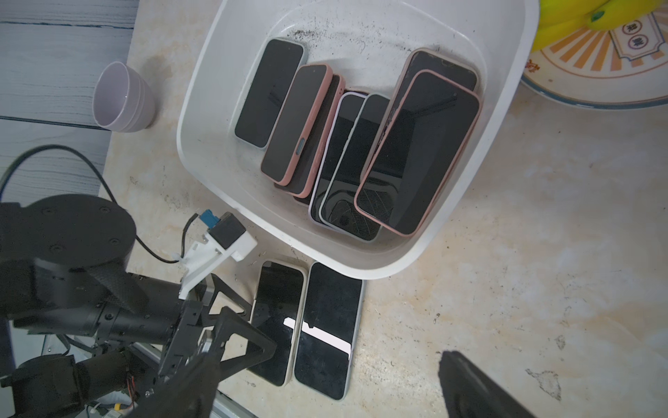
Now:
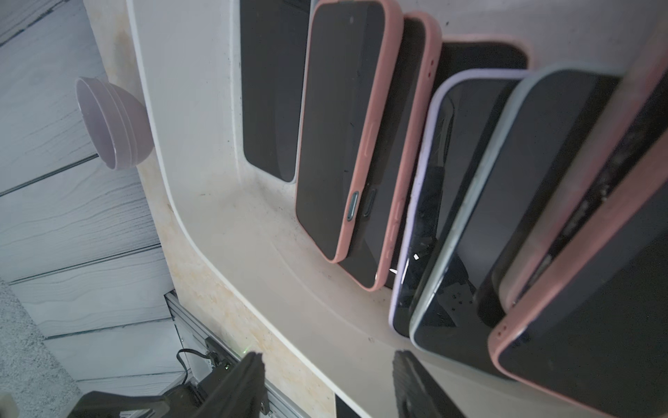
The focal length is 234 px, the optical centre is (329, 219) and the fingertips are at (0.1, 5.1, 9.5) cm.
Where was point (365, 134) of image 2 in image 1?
[312, 111]
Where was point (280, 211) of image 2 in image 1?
[247, 171]
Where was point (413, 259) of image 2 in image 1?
[323, 169]
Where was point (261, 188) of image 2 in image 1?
[238, 156]
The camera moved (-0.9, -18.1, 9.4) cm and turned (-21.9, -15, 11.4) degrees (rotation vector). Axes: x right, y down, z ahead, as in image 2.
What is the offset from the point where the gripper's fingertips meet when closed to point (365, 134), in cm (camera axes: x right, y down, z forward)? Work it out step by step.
In image 1: (312, 111)
Lens distortion: small, but non-square pixels can throw off triangulation
Depth ≈ 14.5 cm
Right of the camera ≈ 2.2 cm
Down from the camera ≈ -4.9 cm
From the fingertips = (right, down, depth) - fingertips = (2.2, -4.9, 14.5) - (0.1, 5.1, 9.5) = (2.1, -10.0, 5.0) cm
Is that point where the fingertips would close? no
